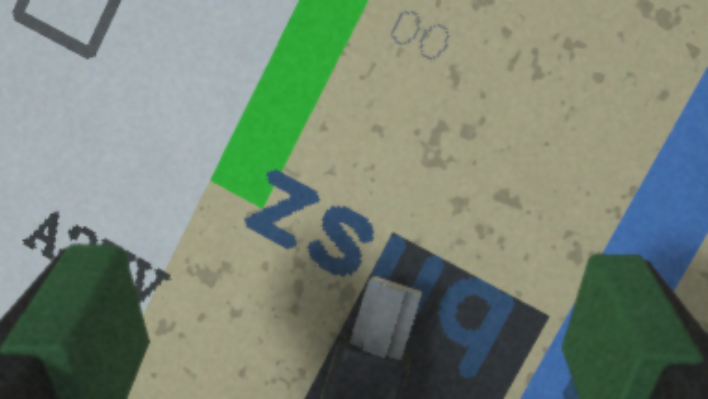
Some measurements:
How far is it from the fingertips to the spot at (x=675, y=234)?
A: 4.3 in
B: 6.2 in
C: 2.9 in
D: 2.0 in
C: 2.9 in
